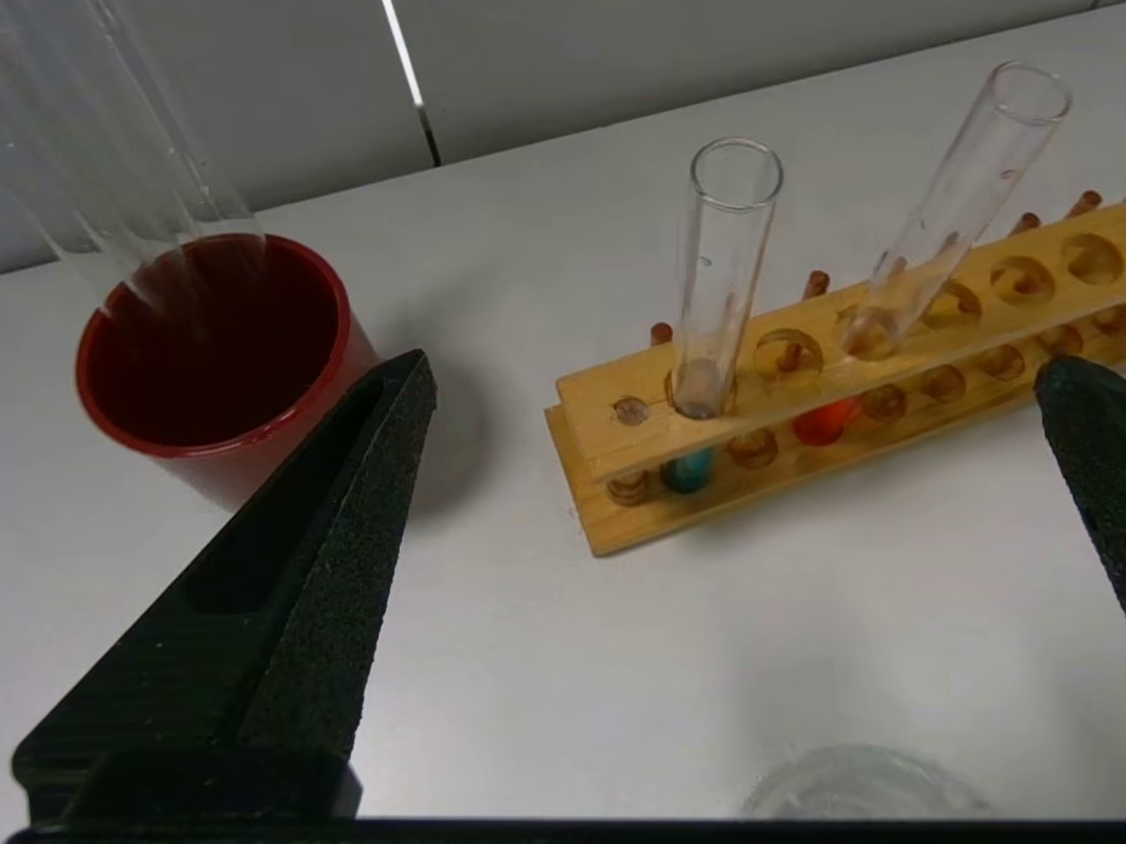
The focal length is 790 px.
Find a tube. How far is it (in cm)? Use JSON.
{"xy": [1022, 105], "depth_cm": 16.5}
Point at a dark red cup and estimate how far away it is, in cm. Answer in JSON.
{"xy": [211, 386], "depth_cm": 28.3}
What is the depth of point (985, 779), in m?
0.274
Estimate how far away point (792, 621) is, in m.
0.297
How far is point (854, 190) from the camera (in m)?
0.395
